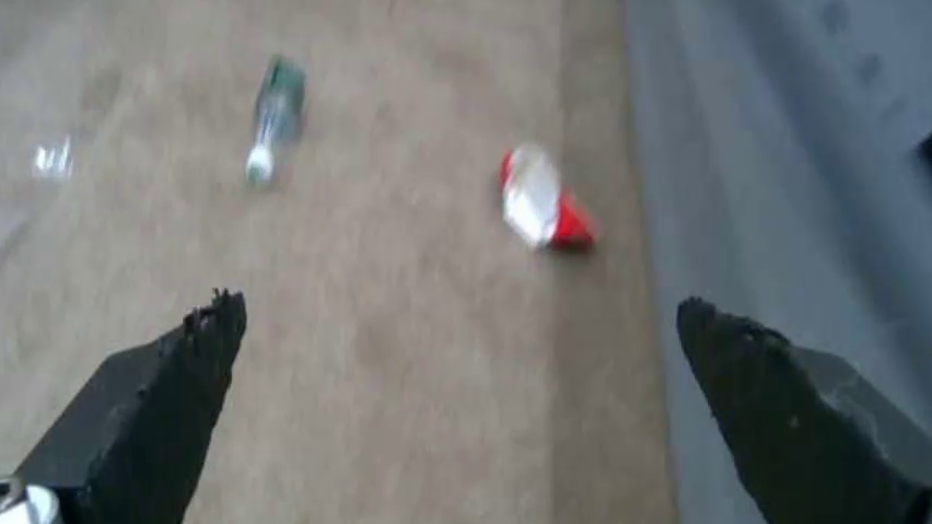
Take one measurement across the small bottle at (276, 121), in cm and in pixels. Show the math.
Actual size ≈ 6.7 cm
Opposite edges: (255, 118), (300, 125)
Size in pixels = √((300 − 255)² + (125 − 118)²) = 46 px
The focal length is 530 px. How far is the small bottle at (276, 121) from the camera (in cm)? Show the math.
Distance from the camera = focal length × actual size / size in pixels = 530 × 6.7 / 46 = 77.2 cm
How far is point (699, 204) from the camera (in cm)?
58.0
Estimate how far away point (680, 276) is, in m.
0.614
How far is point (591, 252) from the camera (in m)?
0.754
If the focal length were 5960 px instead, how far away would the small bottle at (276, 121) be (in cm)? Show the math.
Distance from the camera = focal length × actual size / size in pixels = 5960 × 6.7 / 46 = 868.1 cm
